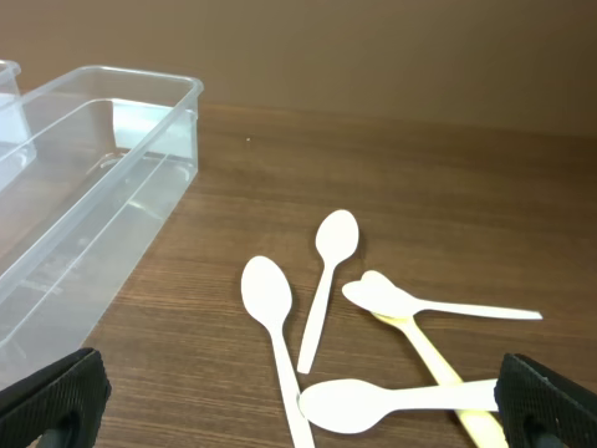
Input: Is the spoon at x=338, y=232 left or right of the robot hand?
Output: Should be right.
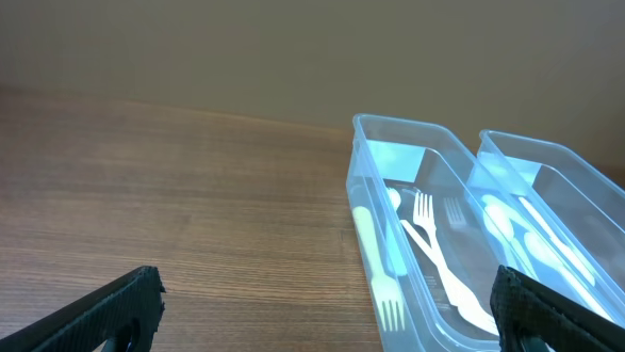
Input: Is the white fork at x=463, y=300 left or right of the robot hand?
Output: Should be right.
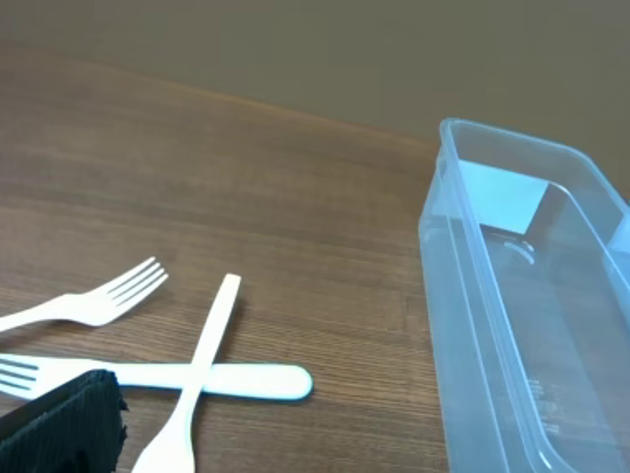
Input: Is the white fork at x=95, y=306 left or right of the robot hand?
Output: Should be left.
